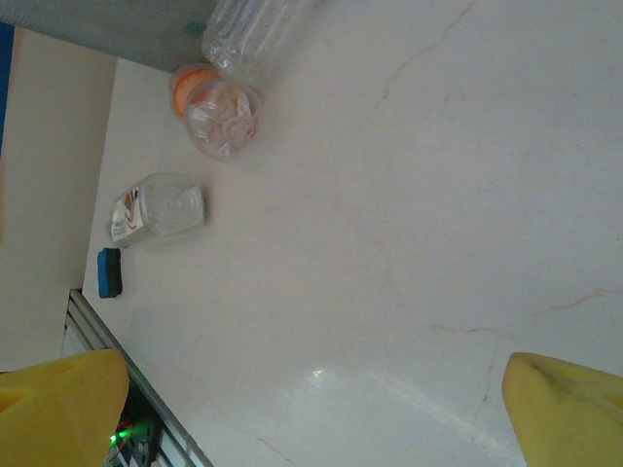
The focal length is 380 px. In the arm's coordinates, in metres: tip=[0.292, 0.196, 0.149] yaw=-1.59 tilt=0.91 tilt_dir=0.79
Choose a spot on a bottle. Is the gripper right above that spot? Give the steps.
Bottle: at (163, 204)
Spot straight below the gripper: (500, 322)
Error right in the picture ≈ -0.277 m
Error up in the picture ≈ 0.087 m
Picture right, in the arm's axes = (cos(yaw), sin(yaw)) = (cos(-1.59), sin(-1.59)) = (-0.019, -1.000)
Picture up, in the arm's axes = (-sin(yaw), cos(yaw)) = (1.000, -0.019)
Move = error right × picture right + error up × picture up = -0.277 × (-0.019, -1.000) + 0.087 × (1.000, -0.019) = (0.092, 0.275) m
New position = tip + move = (0.292, 0.196) + (0.092, 0.275) = (0.384, 0.471) m
Length of the move = √(0.092² + 0.275²) = 0.290 m
Lined up (within 0.02 m)? 0.290 ≥ 0.02, so no
